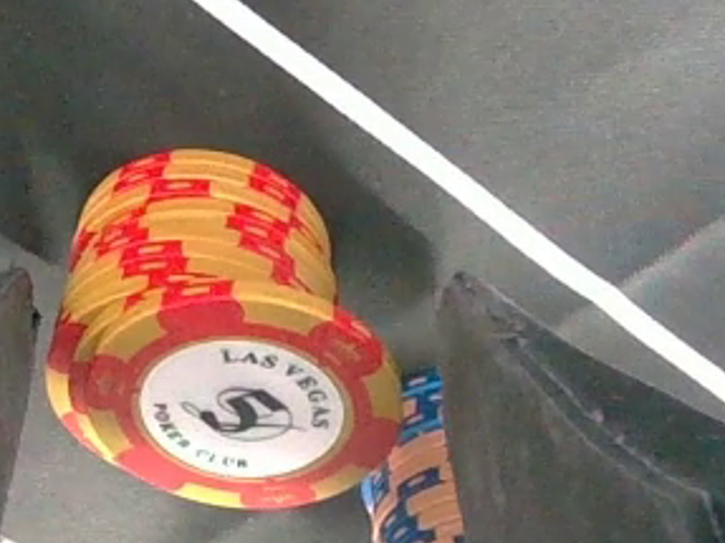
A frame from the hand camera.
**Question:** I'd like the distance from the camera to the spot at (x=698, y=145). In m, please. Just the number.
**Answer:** 0.144

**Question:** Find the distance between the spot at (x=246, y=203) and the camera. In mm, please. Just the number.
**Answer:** 136

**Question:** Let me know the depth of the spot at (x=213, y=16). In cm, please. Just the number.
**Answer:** 12.8

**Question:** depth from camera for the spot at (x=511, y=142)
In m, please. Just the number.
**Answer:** 0.143

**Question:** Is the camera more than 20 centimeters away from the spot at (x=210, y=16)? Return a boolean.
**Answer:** False

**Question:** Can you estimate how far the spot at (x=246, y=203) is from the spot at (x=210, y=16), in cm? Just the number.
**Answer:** 2.6

